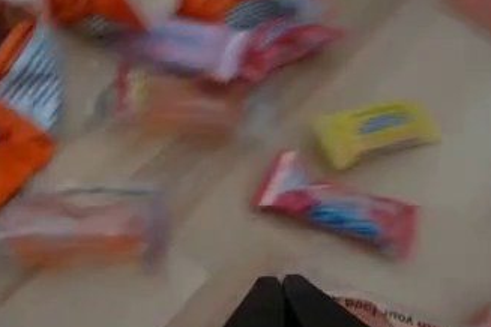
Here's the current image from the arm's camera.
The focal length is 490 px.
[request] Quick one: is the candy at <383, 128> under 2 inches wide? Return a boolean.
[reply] True
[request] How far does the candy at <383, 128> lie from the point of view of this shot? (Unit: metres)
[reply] Approximately 0.204 metres.
